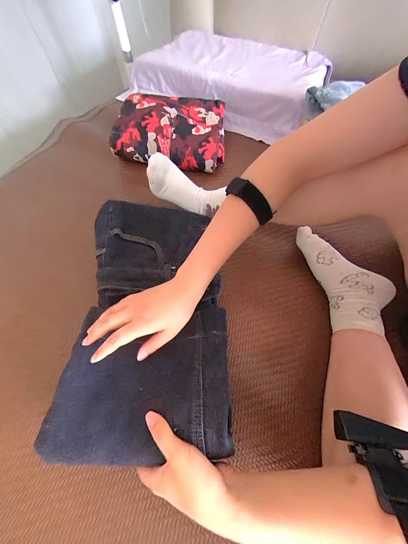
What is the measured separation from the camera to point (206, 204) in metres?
0.43

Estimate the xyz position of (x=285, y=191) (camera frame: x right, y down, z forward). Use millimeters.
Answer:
(107, -106, 267)

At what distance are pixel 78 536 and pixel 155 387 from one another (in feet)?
0.66

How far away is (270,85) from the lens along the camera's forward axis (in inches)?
28.92

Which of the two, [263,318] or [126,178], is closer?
[263,318]

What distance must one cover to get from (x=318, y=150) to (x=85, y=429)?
1.391ft

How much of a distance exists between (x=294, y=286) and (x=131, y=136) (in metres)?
0.54

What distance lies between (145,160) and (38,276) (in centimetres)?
47.9

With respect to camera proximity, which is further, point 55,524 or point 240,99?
point 240,99

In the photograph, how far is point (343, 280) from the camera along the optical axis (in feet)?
1.28

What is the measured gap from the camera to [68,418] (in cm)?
23.6

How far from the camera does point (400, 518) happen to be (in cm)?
16.9

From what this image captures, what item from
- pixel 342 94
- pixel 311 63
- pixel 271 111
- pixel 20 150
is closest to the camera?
pixel 342 94

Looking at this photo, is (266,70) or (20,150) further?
(20,150)

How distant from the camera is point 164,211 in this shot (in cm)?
43.4

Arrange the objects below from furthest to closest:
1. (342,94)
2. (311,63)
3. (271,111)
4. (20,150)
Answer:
1. (20,150)
2. (311,63)
3. (271,111)
4. (342,94)

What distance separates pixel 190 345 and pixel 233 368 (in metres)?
0.10

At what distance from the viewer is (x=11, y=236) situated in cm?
56.2

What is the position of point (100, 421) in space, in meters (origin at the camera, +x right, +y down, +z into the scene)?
(-0.122, 0.177, 0.238)

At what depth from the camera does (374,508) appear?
17.4 centimetres

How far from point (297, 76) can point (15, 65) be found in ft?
4.56

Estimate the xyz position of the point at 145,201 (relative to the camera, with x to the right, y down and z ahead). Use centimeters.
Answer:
(-18.1, -21.8, 62.2)

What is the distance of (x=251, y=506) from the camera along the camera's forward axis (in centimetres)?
18.2
